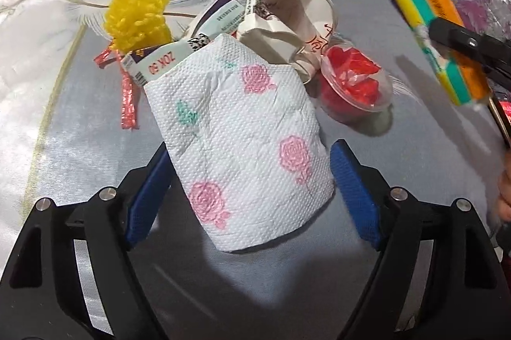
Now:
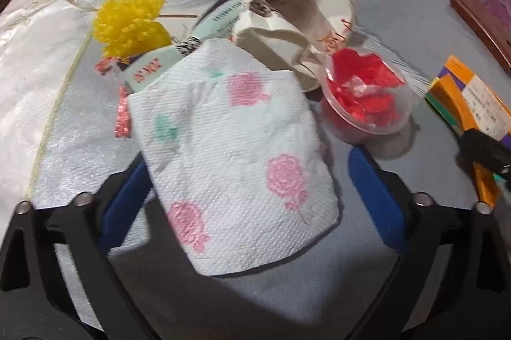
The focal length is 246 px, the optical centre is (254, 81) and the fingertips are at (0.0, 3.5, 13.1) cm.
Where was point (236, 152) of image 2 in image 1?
[251, 134]
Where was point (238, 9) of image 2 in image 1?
[237, 11]
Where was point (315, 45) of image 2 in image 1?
[304, 46]
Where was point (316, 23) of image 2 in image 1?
[304, 27]
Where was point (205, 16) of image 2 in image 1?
[207, 15]
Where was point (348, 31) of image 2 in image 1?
[329, 35]
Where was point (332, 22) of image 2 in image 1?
[317, 26]
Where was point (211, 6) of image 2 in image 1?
[210, 7]
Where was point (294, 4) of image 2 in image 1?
[286, 9]
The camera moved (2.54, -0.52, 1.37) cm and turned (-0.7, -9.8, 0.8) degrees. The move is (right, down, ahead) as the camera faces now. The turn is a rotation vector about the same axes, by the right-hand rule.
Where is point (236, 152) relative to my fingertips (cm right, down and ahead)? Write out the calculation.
Same point in image 1: (251, 134)
Lens distortion: small
Without the rotation = (251, 134) rotated by (0.7, 9.8, -0.8) degrees = (294, 131)
Parallax in x = 294 - 236 = 58 px
Pixels from centre = 294 - 254 = 40 px
Depth = (focal length · move right - pixels from centre · move ahead) / parallax = (246 · 2.54 - 40 · 1.37) / 58 = (624.84 - 54.8) / 58 = 570.04 / 58 = 9.8 cm
Right of the camera = (x - centre x) · depth / focal length = (236 - 254) · 9.8 / 246 = -0.7 cm
Down from the camera = (y - centre y) · depth / focal length = (152 - 81) · 9.8 / 246 = 2.8 cm
From the fingertips = (right, down, depth) - fingertips = (-0.7, 2.8, 9.8) - (0.0, 3.5, 13.1) = (-0.7, -0.7, -3.3) cm
Between the fingers? maybe
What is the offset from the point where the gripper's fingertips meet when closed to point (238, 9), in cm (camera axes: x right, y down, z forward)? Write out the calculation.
Same point in image 1: (237, 11)
Lens distortion: small
Without the rotation = (237, 11) rotated by (0.7, 9.8, -0.8) degrees = (278, 8)
Parallax in x = 278 - 238 = 40 px
Pixels from centre = 278 - 254 = 24 px
Depth = (focal length · move right - pixels from centre · move ahead) / parallax = (246 · 2.54 - 24 · 1.37) / 40 = (624.84 - 32.88) / 40 = 591.96 / 40 = 14.8 cm
Right of the camera ≈ -1.0 cm
Down from the camera ≈ -4.5 cm
From the fingertips = (right, down, depth) - fingertips = (-1.0, -4.5, 14.8) - (0.0, 3.5, 13.1) = (-1.0, -8.0, 1.7) cm
Between the fingers? no
